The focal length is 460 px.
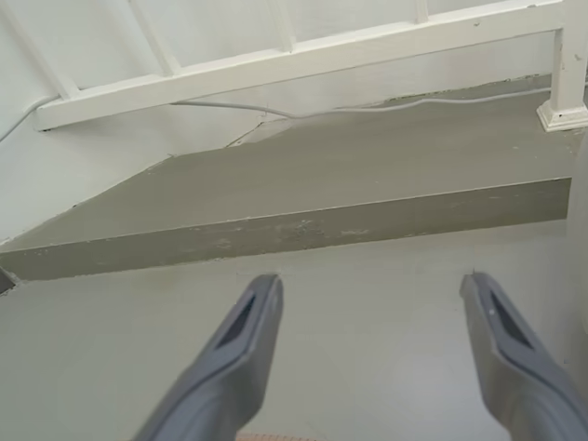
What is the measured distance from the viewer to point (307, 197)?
27.71 inches

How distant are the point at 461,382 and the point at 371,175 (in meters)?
0.346

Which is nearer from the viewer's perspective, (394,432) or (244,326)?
(244,326)

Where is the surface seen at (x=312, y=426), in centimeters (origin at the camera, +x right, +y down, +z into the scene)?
(2.0, 22.7, 48.7)

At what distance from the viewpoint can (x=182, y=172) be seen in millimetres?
902

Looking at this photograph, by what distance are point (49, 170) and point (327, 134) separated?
49.9 centimetres

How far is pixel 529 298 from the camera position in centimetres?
51.6

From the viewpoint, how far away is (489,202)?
0.604 meters

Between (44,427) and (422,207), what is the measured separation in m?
0.585

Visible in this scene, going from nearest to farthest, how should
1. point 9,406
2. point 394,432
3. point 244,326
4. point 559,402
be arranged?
1. point 559,402
2. point 244,326
3. point 394,432
4. point 9,406

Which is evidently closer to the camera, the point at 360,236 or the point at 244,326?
the point at 244,326

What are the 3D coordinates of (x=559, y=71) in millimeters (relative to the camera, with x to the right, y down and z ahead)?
(374, -212, 607)

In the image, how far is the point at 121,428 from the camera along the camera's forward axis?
57.0cm

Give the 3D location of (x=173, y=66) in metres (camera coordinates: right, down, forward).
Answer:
(-0.179, -0.232, 0.732)

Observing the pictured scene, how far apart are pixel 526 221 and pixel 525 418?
61.6 cm

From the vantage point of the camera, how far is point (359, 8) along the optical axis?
0.851 meters

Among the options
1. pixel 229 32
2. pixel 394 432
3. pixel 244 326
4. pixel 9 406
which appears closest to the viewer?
pixel 244 326

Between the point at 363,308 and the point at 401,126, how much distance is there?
0.359 metres

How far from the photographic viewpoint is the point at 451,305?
1.794 ft

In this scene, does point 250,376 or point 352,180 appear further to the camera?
point 352,180

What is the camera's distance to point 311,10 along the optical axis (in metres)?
0.872

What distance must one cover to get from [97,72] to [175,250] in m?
0.343

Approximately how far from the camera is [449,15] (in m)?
0.609
